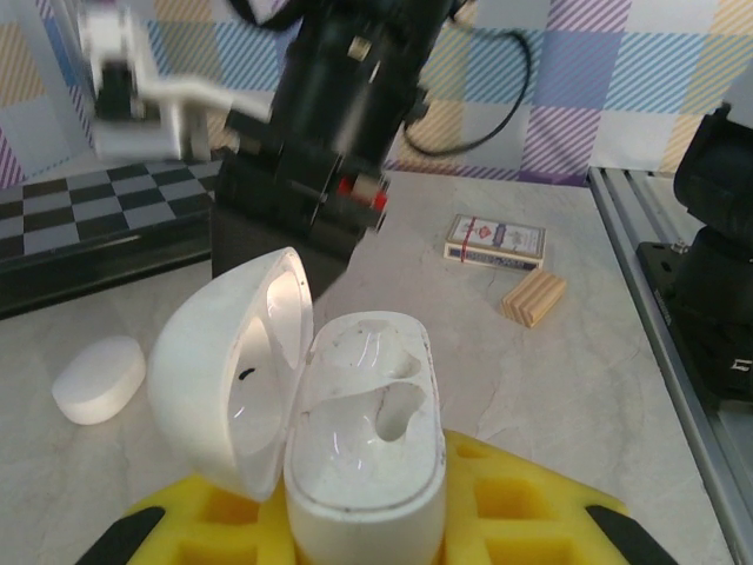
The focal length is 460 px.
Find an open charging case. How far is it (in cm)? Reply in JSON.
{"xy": [366, 447], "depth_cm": 5.9}
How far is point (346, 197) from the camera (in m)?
0.174
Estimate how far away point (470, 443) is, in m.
0.079
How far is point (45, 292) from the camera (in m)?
0.374
